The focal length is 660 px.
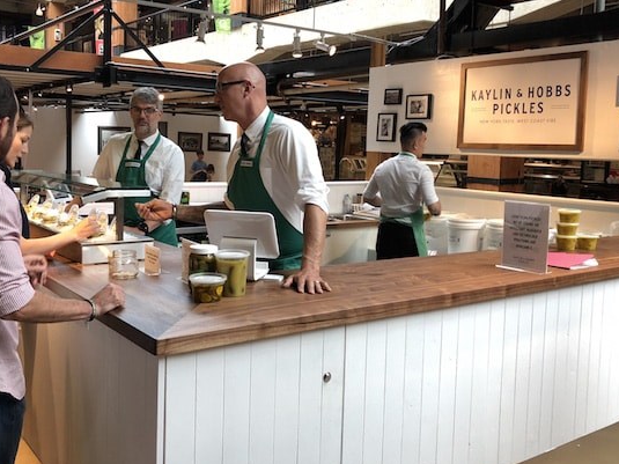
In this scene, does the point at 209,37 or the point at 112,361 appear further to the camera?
the point at 209,37

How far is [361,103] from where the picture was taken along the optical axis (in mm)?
11841

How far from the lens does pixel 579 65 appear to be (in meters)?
4.86

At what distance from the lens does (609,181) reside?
34.0 ft

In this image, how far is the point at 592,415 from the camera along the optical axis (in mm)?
3054

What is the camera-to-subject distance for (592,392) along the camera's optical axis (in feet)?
9.92

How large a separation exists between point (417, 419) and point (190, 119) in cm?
1339

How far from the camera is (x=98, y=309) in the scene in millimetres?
1854

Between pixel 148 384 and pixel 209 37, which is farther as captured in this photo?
pixel 209 37

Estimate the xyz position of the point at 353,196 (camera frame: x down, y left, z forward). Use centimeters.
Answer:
(-39, -48, 720)

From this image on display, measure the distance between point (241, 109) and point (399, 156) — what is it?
248 cm

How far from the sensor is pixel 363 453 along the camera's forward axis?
2.20 metres

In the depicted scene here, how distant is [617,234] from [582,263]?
2047mm

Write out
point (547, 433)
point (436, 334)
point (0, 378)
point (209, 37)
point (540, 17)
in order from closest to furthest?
point (0, 378), point (436, 334), point (547, 433), point (540, 17), point (209, 37)

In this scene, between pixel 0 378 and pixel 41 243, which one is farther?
pixel 41 243

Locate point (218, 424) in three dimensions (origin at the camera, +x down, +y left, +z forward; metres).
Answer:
(0.53, 0.26, 1.85)

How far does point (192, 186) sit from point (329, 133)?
10.8m

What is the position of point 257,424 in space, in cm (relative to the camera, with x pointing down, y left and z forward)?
(56, 15, 193)

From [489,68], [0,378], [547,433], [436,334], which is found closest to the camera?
[0,378]

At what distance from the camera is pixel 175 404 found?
5.76 feet

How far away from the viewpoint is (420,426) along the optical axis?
2352 mm

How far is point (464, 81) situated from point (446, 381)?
151 inches

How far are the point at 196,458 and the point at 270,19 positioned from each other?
38.9ft
